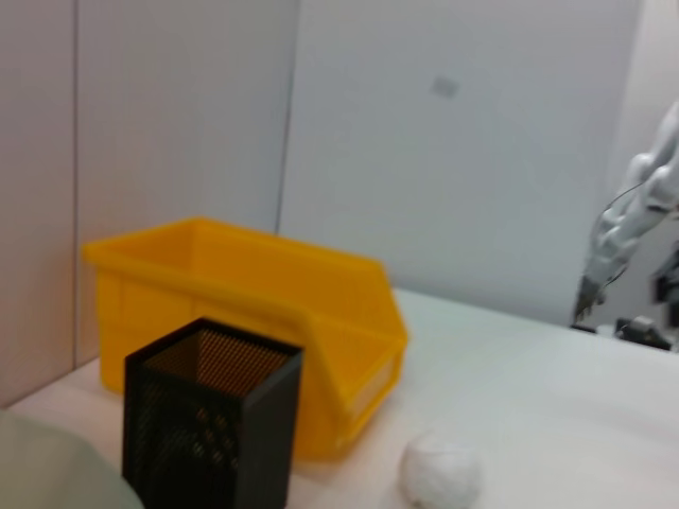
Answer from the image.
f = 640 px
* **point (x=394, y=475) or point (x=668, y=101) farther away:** point (x=668, y=101)
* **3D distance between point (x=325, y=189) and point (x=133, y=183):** 34.2 centimeters
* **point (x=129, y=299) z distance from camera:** 46.4 centimeters
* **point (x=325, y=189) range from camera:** 84.9 centimeters
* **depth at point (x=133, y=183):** 54.7 centimeters
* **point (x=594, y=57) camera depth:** 73.6 centimeters
